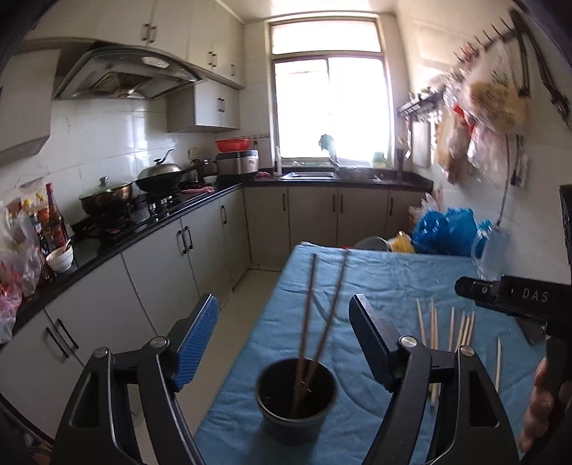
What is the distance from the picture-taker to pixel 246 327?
4.195 feet

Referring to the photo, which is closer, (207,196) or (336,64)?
(207,196)

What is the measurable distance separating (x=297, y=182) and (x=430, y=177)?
3.265 feet

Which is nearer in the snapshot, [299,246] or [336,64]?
[299,246]

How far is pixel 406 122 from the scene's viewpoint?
1452 mm

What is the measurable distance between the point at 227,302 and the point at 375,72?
2.417m

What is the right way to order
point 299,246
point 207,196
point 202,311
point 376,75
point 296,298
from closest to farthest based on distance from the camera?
point 202,311 → point 296,298 → point 299,246 → point 207,196 → point 376,75

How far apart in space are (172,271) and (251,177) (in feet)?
3.379

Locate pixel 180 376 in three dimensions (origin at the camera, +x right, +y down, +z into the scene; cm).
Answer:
(-3.8, 5.0, 6.3)

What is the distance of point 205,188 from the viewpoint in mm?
1366

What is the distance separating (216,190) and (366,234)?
1.098 m

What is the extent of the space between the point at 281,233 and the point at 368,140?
1.200 m

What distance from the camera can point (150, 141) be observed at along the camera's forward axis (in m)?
1.251

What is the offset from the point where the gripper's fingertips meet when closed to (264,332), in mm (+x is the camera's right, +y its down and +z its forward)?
(-36, 132, 238)

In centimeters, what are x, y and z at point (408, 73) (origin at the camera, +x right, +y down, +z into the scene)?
(113.3, -151.2, 132.5)

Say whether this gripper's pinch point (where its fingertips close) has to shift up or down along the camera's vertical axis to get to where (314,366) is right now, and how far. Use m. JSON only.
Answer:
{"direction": "down", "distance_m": 0.092}

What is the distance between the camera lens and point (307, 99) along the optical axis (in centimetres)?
181.2

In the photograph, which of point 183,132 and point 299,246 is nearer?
point 299,246

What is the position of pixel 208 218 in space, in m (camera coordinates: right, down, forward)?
(-0.441, -0.122, 1.232)

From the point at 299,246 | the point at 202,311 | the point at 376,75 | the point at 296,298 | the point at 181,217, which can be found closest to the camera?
the point at 202,311

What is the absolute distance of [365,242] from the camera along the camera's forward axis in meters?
0.969

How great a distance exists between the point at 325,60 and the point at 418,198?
5.158 feet

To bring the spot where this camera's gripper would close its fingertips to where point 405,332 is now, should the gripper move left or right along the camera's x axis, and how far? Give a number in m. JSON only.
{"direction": "right", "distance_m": 0.226}

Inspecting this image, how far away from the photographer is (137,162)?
1183mm

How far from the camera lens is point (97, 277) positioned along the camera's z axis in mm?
539

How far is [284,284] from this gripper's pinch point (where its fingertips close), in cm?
38.2

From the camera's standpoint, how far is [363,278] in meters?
0.515
